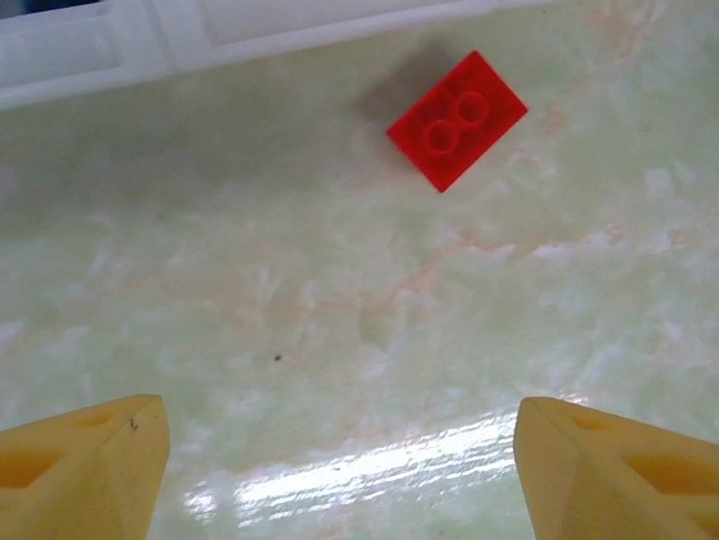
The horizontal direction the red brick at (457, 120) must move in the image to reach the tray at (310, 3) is left.
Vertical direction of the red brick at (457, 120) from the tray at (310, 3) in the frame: down
